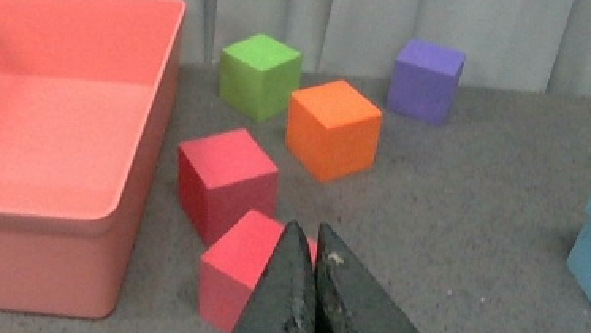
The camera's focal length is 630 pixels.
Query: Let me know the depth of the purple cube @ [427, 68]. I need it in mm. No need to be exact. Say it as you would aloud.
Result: Six hundred thirty-eight millimetres
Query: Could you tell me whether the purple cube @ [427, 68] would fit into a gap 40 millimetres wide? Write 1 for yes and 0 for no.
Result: 0
